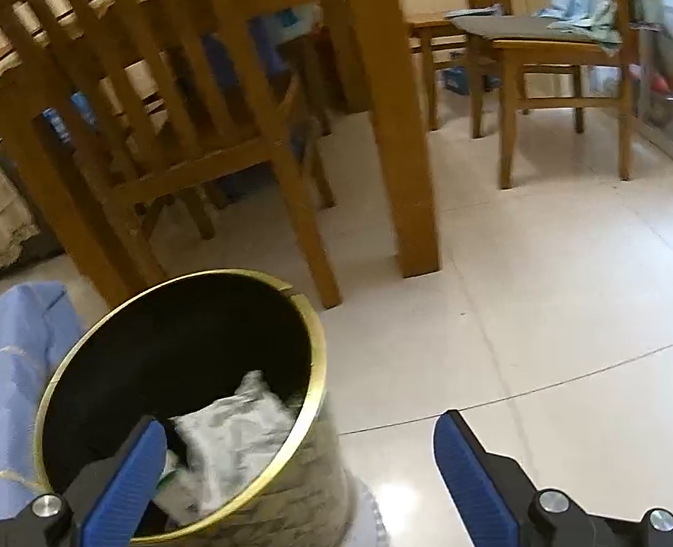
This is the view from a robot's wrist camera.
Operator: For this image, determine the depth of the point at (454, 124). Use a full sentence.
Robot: The distance from the camera to the point at (454, 124) comes out to 1.52 m.
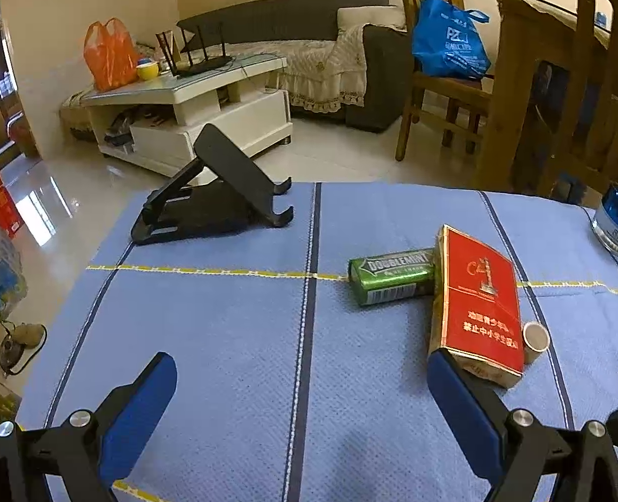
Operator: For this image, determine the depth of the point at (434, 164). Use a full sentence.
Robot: The distance from the camera to the point at (434, 164) comes out to 1.25 m.
